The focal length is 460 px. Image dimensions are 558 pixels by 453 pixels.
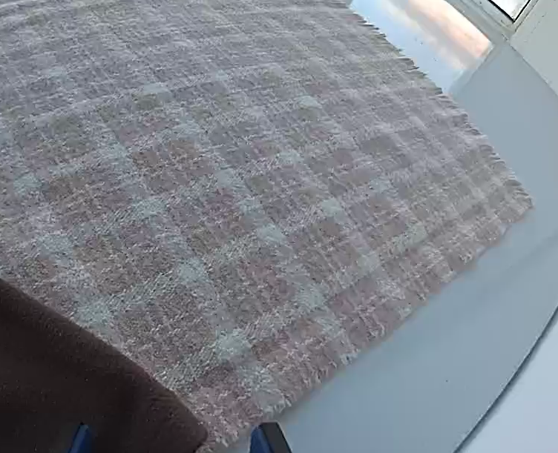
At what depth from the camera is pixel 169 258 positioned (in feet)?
0.638

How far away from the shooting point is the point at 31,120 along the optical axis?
0.212 metres

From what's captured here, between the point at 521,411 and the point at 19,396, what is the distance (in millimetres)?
277

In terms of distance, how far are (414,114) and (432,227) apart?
119 millimetres

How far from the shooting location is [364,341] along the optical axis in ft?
0.693

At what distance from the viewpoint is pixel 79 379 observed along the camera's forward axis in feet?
0.406

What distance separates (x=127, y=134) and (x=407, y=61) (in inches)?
12.09

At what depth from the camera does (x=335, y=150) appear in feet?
0.931

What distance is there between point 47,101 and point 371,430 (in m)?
0.234

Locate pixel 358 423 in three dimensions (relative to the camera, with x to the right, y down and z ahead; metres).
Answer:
(0.038, 0.084, 0.186)

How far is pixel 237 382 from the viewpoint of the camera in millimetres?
175

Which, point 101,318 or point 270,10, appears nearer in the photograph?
point 101,318

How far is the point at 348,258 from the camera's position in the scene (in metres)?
0.236

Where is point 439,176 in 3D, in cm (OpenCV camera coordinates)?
(11.8, -4.0, 32.0)

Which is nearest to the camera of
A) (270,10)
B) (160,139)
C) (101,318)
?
(101,318)

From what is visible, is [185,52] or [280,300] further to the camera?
[185,52]

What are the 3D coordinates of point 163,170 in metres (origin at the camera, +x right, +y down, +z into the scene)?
(-0.056, -0.029, 0.222)

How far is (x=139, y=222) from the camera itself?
19.9 cm

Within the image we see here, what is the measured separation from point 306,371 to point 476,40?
2.099 ft

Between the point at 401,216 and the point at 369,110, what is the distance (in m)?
0.097

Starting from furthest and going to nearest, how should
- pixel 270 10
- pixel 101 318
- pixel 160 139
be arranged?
pixel 270 10 → pixel 160 139 → pixel 101 318

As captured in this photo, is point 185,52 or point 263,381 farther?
point 185,52

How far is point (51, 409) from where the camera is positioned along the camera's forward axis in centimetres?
11.9
